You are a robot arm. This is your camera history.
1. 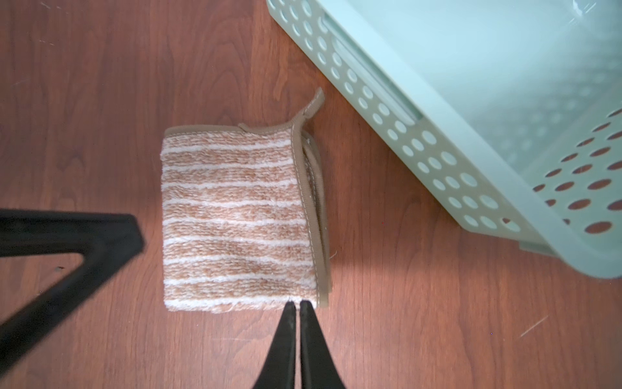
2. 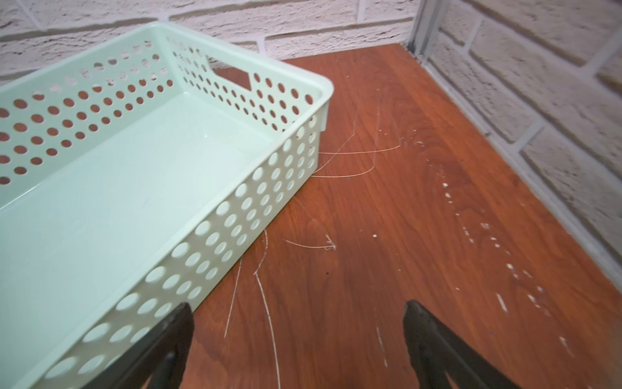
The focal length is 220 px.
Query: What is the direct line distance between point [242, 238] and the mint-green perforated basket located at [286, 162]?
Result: 6.3 cm
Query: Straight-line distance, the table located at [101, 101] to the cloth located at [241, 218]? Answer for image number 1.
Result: 17.7 cm
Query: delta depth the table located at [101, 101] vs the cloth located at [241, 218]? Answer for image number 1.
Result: 4.2 cm
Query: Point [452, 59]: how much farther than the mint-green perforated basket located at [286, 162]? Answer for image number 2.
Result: 17.6 cm
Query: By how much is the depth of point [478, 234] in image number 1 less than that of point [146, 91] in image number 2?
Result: 11.9 cm
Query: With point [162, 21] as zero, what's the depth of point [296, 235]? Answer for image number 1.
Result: -5.3 cm
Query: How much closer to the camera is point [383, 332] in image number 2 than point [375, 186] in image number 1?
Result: 2.8 cm
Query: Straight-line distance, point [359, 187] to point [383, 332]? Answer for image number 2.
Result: 11.6 cm
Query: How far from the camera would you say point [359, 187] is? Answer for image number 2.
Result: 21.7 cm
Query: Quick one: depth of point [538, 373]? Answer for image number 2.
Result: 13.4 cm
